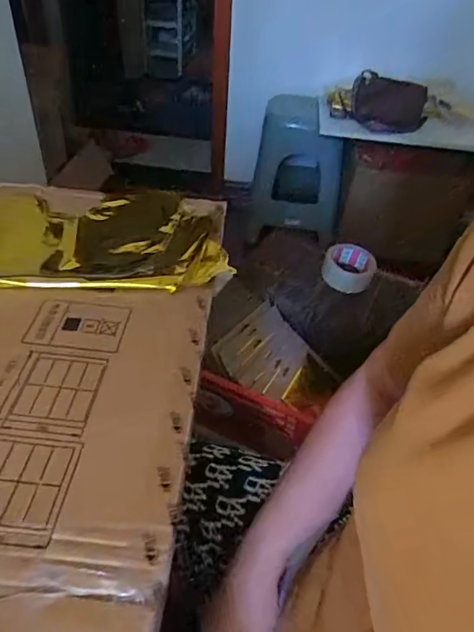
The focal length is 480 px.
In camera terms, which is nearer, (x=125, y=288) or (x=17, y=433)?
(x=17, y=433)

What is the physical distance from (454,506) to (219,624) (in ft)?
1.10

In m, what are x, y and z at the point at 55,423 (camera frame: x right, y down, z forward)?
(-0.148, 0.087, 0.390)

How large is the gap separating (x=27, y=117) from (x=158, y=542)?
2.513 feet

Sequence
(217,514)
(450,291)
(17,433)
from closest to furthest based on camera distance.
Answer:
1. (450,291)
2. (17,433)
3. (217,514)

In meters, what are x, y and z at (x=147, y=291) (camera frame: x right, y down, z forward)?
(-0.098, -0.027, 0.524)

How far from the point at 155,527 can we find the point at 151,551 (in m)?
0.02

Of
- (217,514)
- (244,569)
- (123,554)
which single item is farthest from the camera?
(217,514)

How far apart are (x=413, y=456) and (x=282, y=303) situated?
2.445 feet

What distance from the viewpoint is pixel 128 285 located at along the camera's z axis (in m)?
0.52

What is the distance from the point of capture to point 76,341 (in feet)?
1.51

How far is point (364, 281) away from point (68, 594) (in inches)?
31.54

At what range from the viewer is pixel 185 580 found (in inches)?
19.14

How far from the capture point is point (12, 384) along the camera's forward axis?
41.6 cm

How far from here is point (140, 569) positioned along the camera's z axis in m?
0.31

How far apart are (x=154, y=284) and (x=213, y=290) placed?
6.8cm

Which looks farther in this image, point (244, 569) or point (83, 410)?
point (244, 569)

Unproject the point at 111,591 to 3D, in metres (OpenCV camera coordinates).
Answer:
(-0.079, 0.175, 0.304)

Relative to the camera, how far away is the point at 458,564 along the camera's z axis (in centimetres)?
20.7

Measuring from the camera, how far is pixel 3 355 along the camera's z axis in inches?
17.33

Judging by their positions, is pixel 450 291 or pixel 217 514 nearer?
pixel 450 291

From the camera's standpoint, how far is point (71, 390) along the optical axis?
1.362 feet

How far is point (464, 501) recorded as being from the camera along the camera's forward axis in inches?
8.47
